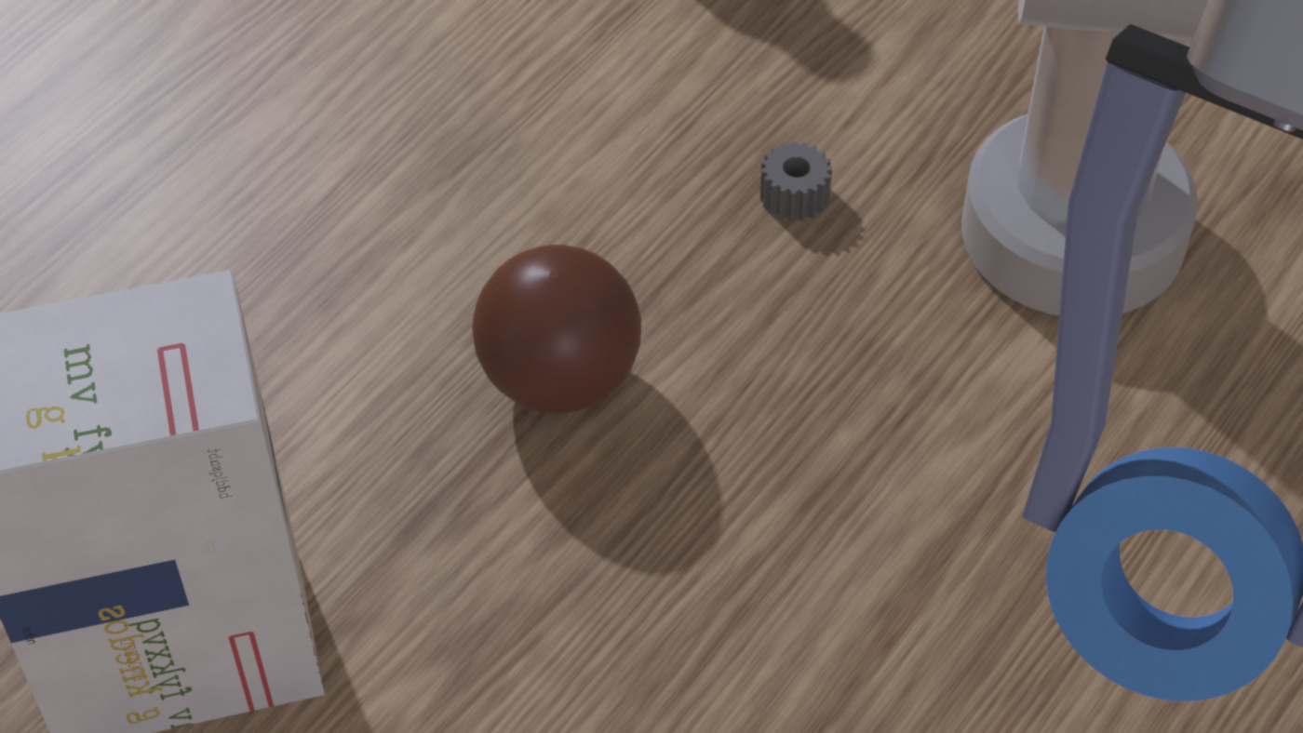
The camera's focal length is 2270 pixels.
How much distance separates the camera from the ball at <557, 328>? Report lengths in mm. 860 mm
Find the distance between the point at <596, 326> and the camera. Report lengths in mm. 864 mm
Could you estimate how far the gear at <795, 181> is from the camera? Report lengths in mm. 962 mm
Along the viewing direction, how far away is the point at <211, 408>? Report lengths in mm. 699 mm
